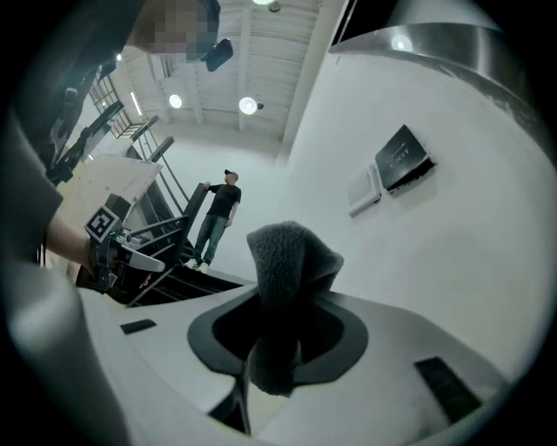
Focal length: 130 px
Depth order question: does the surface at [244, 289] come after the surface at [179, 280] going away from the camera? Answer: nope
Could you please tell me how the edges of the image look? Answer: The corners are darkened and the view is curved by a wide fisheye lens.
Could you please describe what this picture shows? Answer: A fisheye view shows a dark grey cloth held upright at the gripper in a white-walled room, with a person leaning in at the left and another standing near a dark railing behind.
checking depth order, the folded cloth located at [283, 260] or the surface at [335, 213] nearer the camera? Tell me briefly. Answer: The folded cloth located at [283, 260].
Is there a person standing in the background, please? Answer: Yes, someone in a dark top and a cap is standing in the background.
